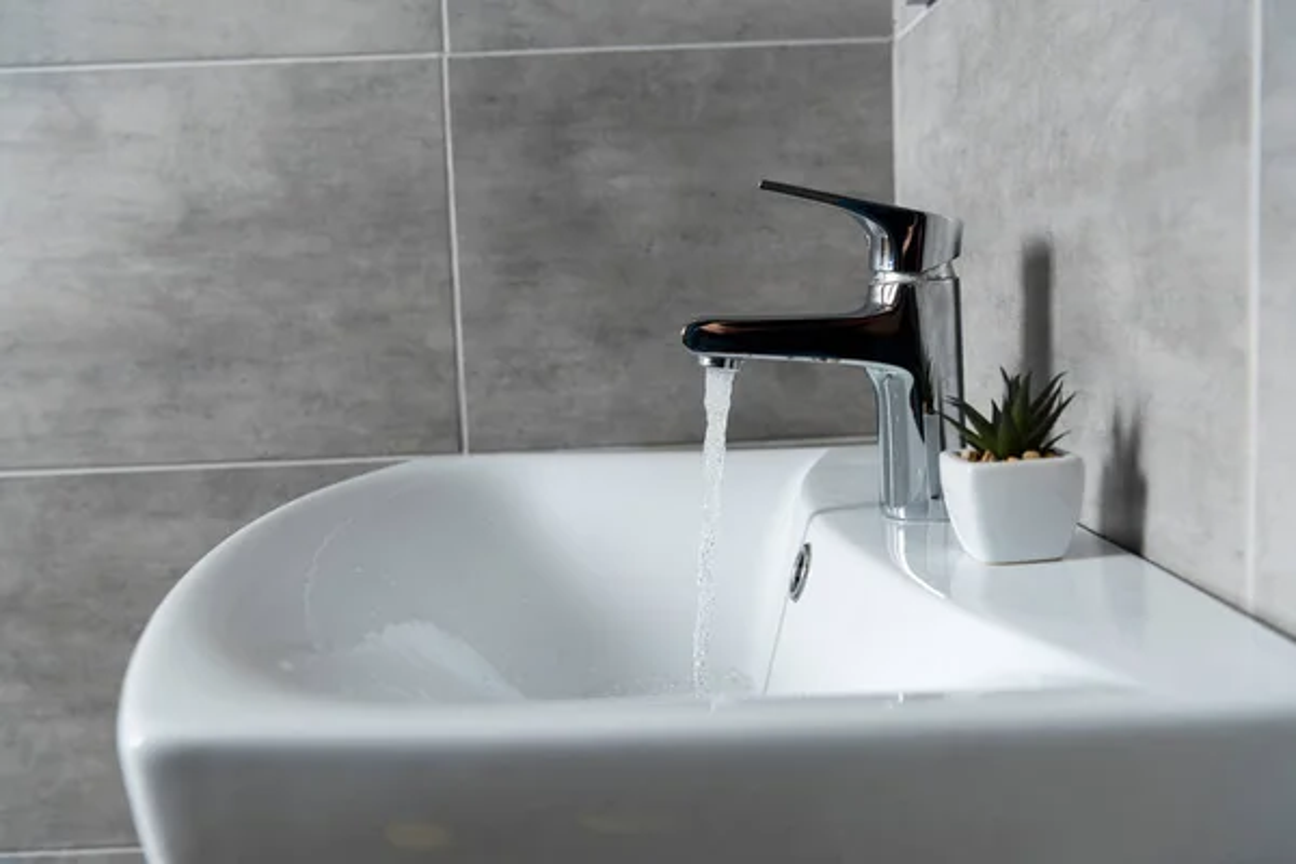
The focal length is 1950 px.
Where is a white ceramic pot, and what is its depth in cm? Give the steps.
Location: (1014, 506)
Edge pixels: (947, 502), (1078, 508)
Span in pixels = √((1078 − 947)² + (508 − 502)²) = 131 px
True span ≈ 5.6 cm
Distance = focal length × true span / span in pixels = 1950 × 5.6 / 131 = 83.4 cm
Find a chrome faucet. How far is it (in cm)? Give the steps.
Location: (875, 340)
Edge pixels: (828, 193), (936, 517)
Span in pixels = √((936 − 828)² + (517 − 193)²) = 342 px
True span ≈ 16.7 cm
Distance = focal length × true span / span in pixels = 1950 × 16.7 / 342 = 95.2 cm
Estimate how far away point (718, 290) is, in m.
1.309
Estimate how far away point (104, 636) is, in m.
1.346
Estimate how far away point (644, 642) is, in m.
1.034
